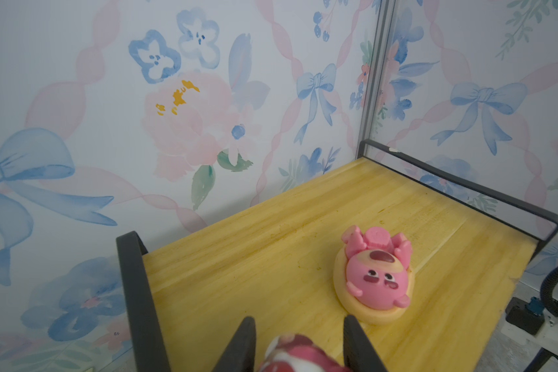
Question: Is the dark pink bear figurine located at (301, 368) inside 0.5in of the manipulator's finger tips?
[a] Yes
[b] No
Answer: b

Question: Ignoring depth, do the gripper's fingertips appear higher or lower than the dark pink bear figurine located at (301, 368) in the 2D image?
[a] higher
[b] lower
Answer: a

